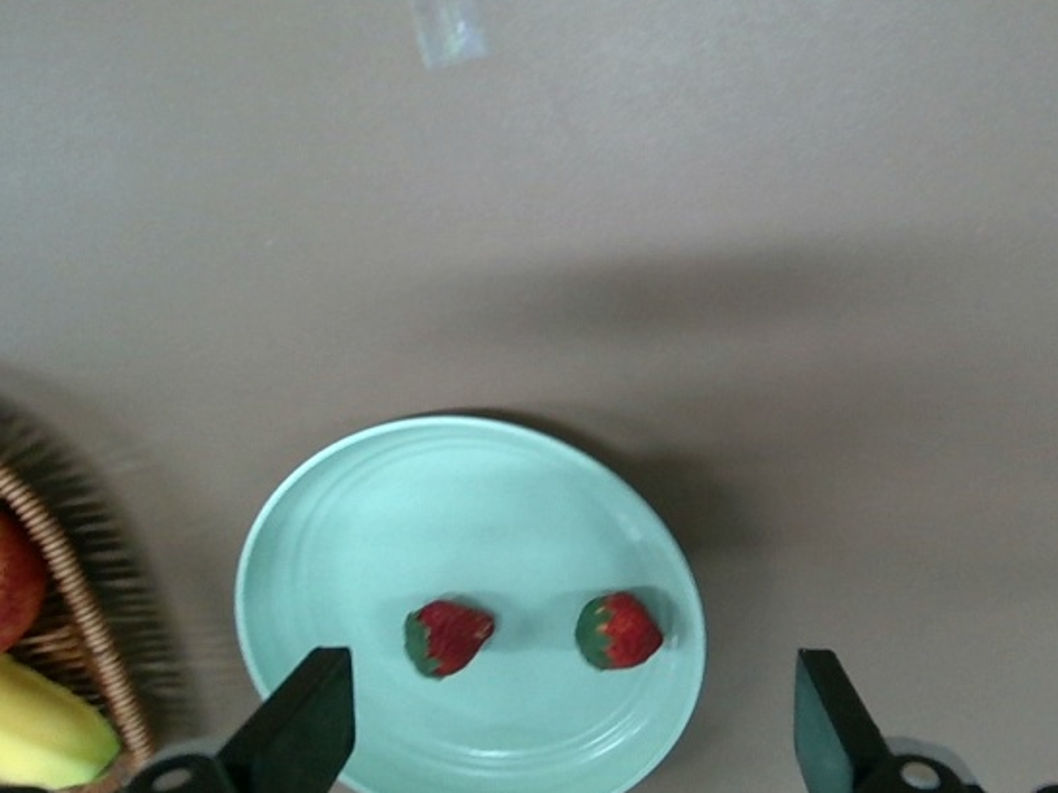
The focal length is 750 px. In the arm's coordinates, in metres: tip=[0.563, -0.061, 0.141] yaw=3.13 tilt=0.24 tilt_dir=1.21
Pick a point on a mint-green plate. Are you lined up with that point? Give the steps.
Mint-green plate: pixel (387, 489)
Where the gripper would land: (628, 423)
Error right in the picture: about -0.103 m
Error up in the picture: about -0.030 m
Picture right, in the arm's axes = (cos(yaw), sin(yaw)) = (cos(3.13), sin(3.13)) = (-1.000, 0.012)
Picture up, in the arm's axes = (-sin(yaw), cos(yaw)) = (-0.012, -1.000)
Move = error right * picture right + error up * picture up = -0.103 * (-1.000, 0.012) + (-0.030) * (-0.012, -1.000) = (0.103, 0.029) m
Target = tip + move = (0.563, -0.061) + (0.103, 0.029) = (0.666, -0.032) m
Length of the move = sqrt(0.103^2 + 0.029^2) = 0.107 m
Lined up (within 0.02 m)? 0.107 >= 0.02, so no
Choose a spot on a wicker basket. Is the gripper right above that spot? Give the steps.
Wicker basket: pixel (78, 589)
Where the gripper would land: (628, 423)
Error right in the picture: about -0.226 m
Error up in the picture: about -0.064 m
Picture right, in the arm's axes = (cos(yaw), sin(yaw)) = (cos(3.13), sin(3.13)) = (-1.000, 0.012)
Picture up, in the arm's axes = (-sin(yaw), cos(yaw)) = (-0.012, -1.000)
Move = error right * picture right + error up * picture up = -0.226 * (-1.000, 0.012) + (-0.064) * (-0.012, -1.000) = (0.227, 0.061) m
Target = tip + move = (0.563, -0.061) + (0.227, 0.061) = (0.790, 0.000) m
Length of the move = sqrt(0.227^2 + 0.061^2) = 0.235 m
Lined up (within 0.02 m)? 0.235 >= 0.02, so no
